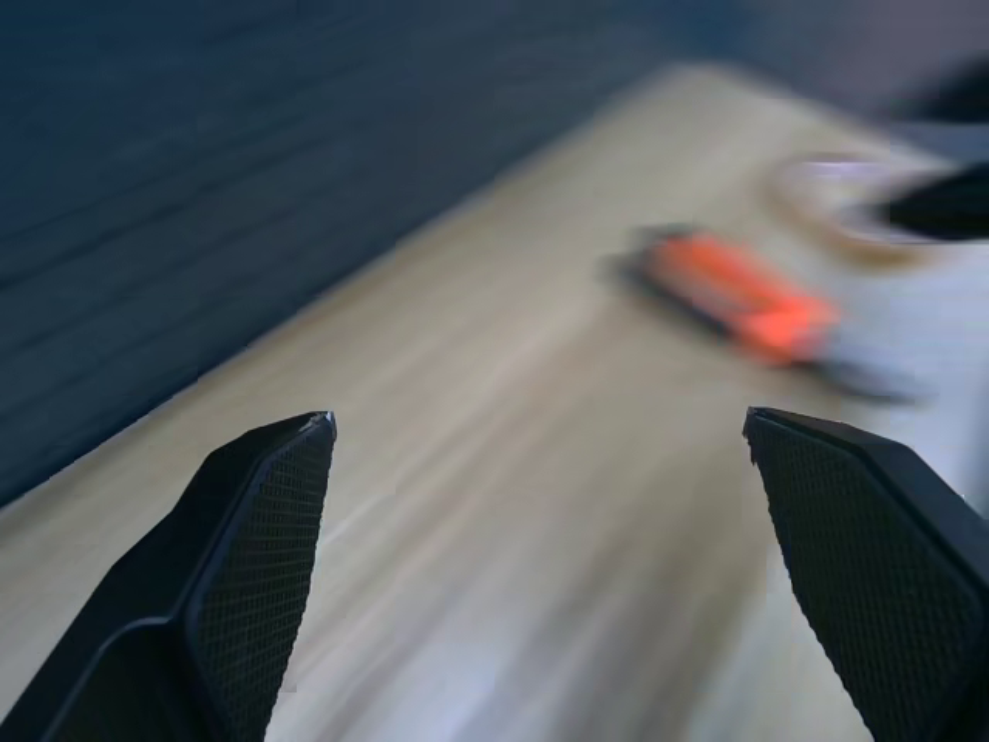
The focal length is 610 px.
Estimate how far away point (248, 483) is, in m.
0.072
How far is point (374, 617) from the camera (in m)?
0.213
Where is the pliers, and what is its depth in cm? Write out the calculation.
Location: (740, 296)
Edge pixels: (641, 235), (909, 401)
Span in the image = √((909 - 641)² + (401 - 235)²) = 315 px
True span ≈ 16.3 cm
Distance from the camera = focal length × true span / span in the image = 610 × 16.3 / 315 = 31.6 cm
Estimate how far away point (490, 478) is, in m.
0.252
